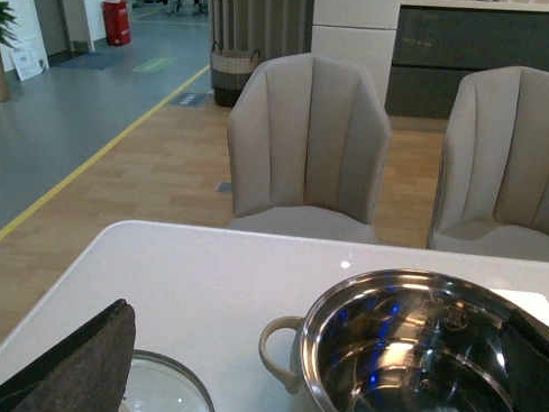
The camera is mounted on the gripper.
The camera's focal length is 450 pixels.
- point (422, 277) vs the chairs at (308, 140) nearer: point (422, 277)
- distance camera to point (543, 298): 0.67 m
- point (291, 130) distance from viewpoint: 1.41 m
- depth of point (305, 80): 1.35 m
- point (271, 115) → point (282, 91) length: 0.08 m
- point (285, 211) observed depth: 1.47 m
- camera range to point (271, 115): 1.38 m
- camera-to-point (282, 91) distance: 1.36 m
